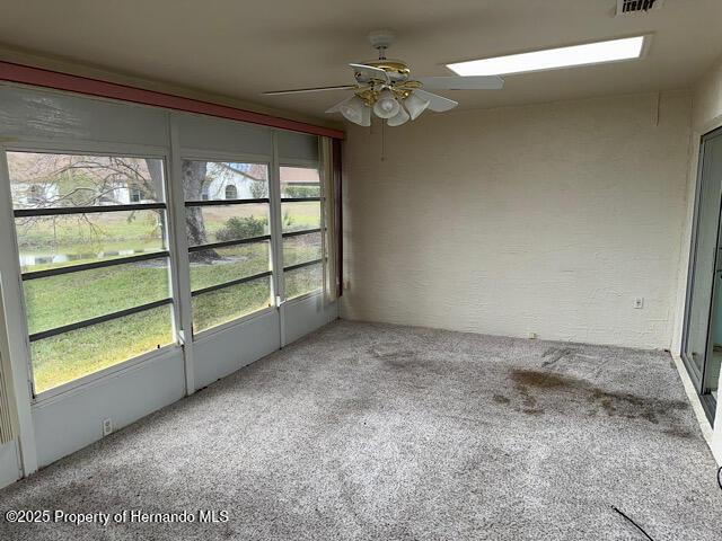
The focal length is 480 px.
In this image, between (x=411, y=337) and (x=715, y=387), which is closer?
(x=715, y=387)

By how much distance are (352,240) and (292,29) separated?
3.74 metres

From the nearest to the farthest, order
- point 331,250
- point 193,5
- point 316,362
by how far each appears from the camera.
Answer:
point 193,5
point 316,362
point 331,250

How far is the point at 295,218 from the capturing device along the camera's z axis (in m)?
5.37

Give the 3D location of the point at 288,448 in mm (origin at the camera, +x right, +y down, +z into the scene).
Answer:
(-476, 1162, 3119)

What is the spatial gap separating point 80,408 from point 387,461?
203 centimetres

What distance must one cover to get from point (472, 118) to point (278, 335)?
317 cm

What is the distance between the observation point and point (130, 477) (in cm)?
281

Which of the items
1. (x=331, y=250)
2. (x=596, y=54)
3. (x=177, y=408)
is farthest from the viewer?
(x=331, y=250)

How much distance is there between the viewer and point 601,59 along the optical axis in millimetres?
3225

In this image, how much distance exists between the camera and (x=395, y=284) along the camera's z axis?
19.5 ft

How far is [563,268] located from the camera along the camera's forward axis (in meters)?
5.09

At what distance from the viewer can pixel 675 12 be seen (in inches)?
90.7

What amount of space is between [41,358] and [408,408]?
8.24 feet

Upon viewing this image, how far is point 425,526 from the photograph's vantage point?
2354mm

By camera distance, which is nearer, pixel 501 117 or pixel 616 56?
pixel 616 56

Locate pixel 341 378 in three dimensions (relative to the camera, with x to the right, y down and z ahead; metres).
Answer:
(-0.18, 0.97, 4.31)

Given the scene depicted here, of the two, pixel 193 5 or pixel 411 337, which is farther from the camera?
pixel 411 337

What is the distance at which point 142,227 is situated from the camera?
3.58 meters

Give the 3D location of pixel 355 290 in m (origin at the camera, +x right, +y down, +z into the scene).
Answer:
(-0.07, 0.26, 6.22)

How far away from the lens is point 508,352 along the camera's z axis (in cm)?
492

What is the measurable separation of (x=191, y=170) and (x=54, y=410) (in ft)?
6.71

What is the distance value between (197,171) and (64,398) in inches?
79.1
